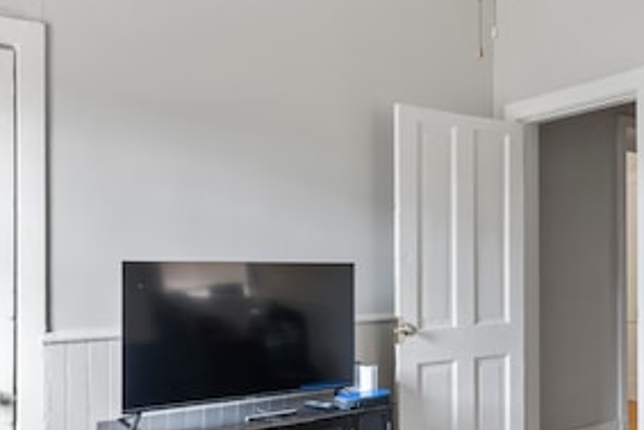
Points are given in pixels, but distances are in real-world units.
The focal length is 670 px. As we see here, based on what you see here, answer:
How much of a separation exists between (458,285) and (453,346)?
351 mm

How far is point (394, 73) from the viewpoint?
399 cm

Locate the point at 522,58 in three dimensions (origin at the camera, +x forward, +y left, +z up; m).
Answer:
(4.09, -1.25, 0.97)

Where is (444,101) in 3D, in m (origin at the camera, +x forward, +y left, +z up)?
(4.14, -0.77, 0.69)

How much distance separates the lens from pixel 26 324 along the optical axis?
306 centimetres

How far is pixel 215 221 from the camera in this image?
343cm

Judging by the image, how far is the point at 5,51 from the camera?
3.14 metres

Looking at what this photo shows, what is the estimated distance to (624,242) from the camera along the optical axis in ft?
16.0

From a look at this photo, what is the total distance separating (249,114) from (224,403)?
1419 mm

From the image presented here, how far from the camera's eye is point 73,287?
10.4 ft

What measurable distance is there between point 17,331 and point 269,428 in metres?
1.09

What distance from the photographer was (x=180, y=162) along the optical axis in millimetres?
3387

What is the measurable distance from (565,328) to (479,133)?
1.72m

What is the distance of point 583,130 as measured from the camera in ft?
15.7

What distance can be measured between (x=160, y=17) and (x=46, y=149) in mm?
806

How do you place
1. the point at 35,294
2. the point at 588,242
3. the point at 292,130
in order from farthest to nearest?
the point at 588,242, the point at 292,130, the point at 35,294

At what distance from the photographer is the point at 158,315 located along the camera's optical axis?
9.67 feet

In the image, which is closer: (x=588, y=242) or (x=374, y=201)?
(x=374, y=201)

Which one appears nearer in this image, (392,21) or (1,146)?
(1,146)

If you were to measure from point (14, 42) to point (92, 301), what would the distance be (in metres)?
1.11

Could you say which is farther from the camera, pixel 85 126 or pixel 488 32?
pixel 488 32

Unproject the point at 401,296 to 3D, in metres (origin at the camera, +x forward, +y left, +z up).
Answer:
(3.59, -0.44, -0.44)

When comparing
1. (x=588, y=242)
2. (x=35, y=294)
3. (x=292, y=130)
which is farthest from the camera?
(x=588, y=242)
